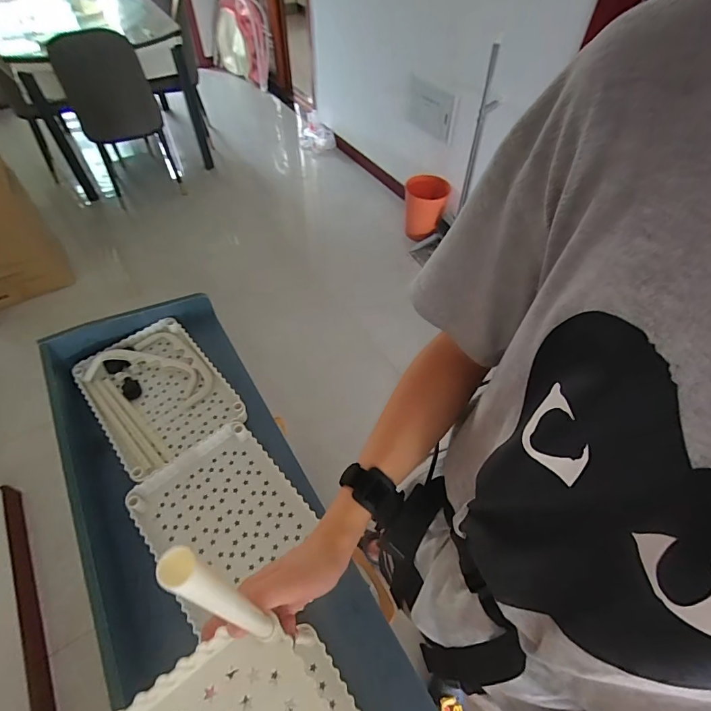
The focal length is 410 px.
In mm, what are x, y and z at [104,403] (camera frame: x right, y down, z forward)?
(-443, 84, 727)

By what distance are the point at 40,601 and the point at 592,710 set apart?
5.516 ft

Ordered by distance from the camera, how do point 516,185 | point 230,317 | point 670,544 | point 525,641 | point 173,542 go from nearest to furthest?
1. point 670,544
2. point 516,185
3. point 525,641
4. point 173,542
5. point 230,317

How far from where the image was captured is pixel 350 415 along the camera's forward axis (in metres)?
1.761

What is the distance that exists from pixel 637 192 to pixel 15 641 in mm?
1945

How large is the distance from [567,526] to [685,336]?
15.1 centimetres

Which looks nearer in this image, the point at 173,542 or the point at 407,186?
the point at 173,542

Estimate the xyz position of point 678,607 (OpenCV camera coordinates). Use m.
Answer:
(0.175, 0.136, 0.223)

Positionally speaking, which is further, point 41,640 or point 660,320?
point 41,640

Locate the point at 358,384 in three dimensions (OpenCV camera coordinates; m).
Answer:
(0.014, 0.131, 1.846)

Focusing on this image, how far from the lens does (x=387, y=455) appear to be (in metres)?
0.402

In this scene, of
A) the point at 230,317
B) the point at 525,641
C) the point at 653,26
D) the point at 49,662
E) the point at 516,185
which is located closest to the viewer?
the point at 653,26

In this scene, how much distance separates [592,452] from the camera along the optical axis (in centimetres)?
24.9

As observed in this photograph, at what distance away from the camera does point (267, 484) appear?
655mm

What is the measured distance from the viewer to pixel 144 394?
29.68 inches

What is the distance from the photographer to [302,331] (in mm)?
2329

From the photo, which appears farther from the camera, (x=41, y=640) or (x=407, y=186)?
(x=407, y=186)

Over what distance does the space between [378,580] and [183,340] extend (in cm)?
56.2

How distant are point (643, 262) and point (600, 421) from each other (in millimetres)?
91

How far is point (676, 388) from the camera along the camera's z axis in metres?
0.204

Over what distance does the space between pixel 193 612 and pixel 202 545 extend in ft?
0.301

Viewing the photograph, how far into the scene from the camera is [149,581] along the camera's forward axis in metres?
0.623

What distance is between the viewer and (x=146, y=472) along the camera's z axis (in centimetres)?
64.1
